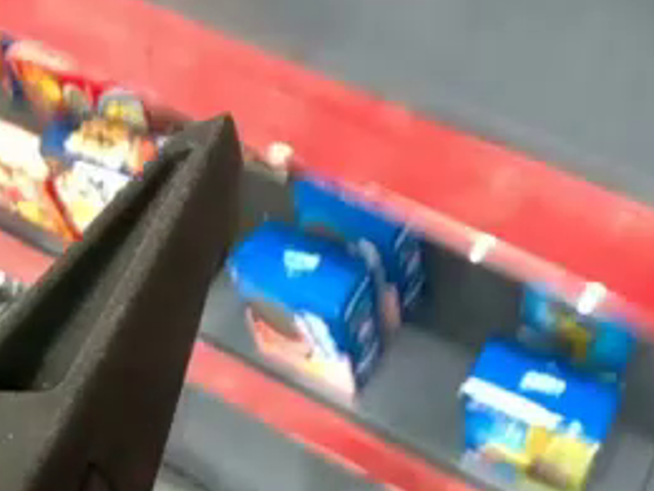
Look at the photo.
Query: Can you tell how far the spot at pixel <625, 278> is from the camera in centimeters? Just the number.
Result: 28.5
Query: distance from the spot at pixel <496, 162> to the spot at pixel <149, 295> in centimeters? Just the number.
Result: 21.9
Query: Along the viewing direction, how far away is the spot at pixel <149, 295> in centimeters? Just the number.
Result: 9.9
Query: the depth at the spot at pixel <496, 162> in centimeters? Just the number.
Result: 29.9
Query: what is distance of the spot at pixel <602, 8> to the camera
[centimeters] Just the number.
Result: 32.3
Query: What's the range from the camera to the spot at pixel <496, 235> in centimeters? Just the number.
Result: 30.8
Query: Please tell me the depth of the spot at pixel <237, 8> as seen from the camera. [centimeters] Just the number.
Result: 35.3
